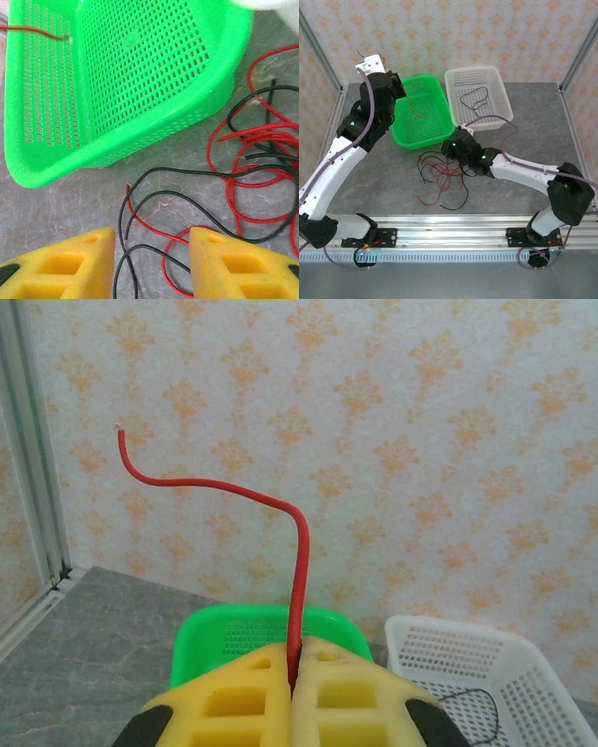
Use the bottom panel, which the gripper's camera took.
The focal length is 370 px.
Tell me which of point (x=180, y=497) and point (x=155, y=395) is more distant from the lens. Point (x=180, y=497).
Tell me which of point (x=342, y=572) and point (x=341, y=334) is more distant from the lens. Point (x=342, y=572).
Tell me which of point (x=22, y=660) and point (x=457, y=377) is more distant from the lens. Point (x=22, y=660).
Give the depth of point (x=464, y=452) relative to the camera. 460 mm.
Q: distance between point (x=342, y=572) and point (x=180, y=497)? 279 mm.
